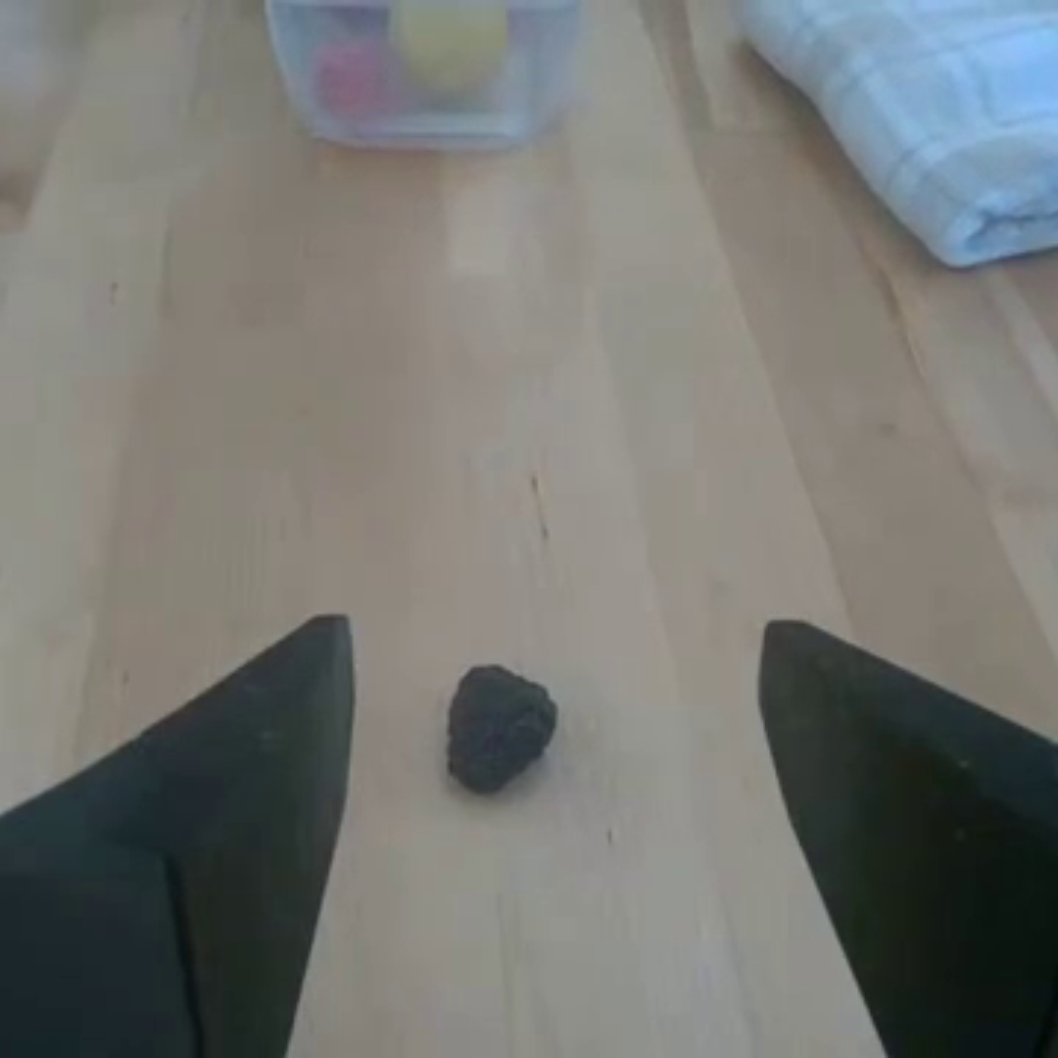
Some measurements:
Width of the small dark berry seen at <504, 730> please. -> Around 22 mm.
What depth does the camera see the small dark berry seen at <504, 730> at? -> Around 208 mm.
